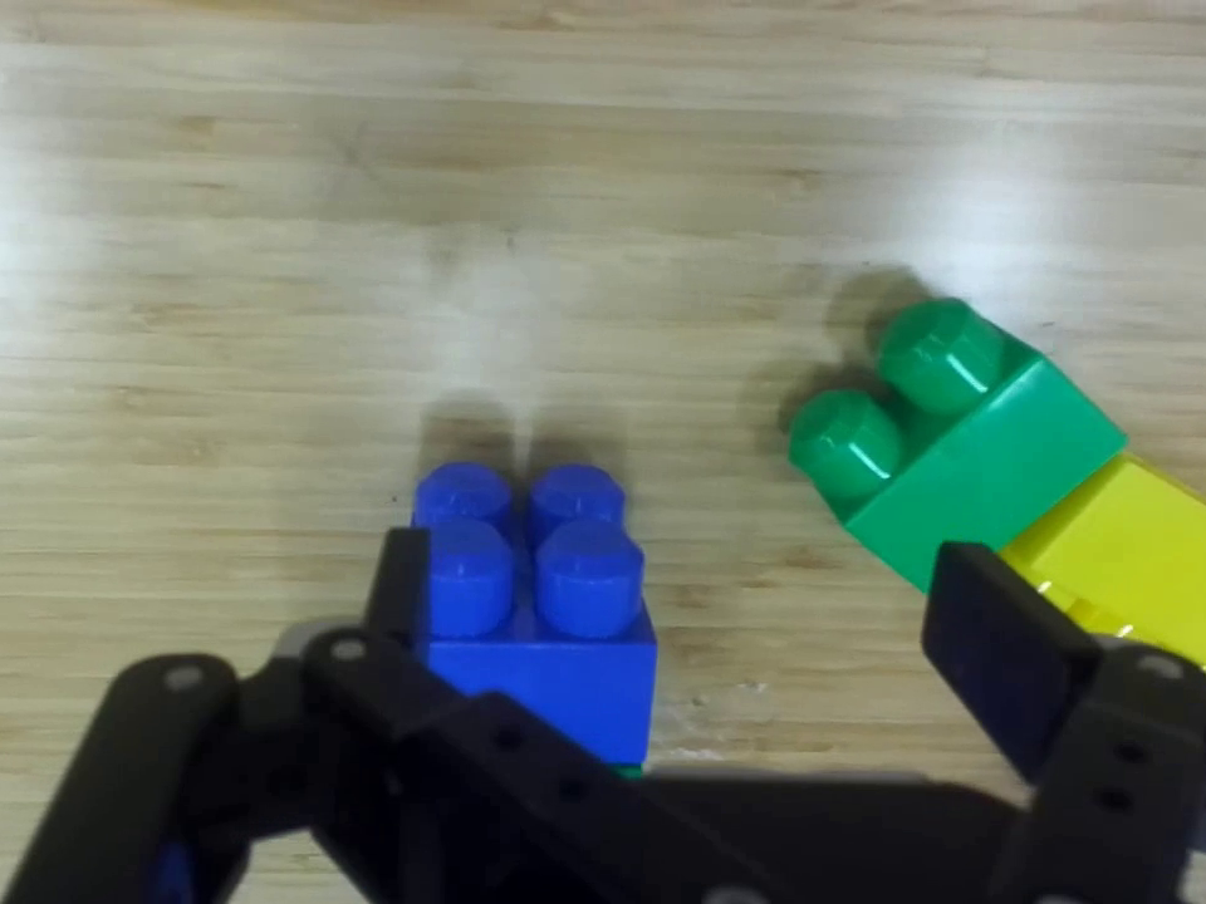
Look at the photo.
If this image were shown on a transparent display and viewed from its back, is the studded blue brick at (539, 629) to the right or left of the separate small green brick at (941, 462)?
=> Right.
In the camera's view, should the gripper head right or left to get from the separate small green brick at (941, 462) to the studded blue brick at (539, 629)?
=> Left.
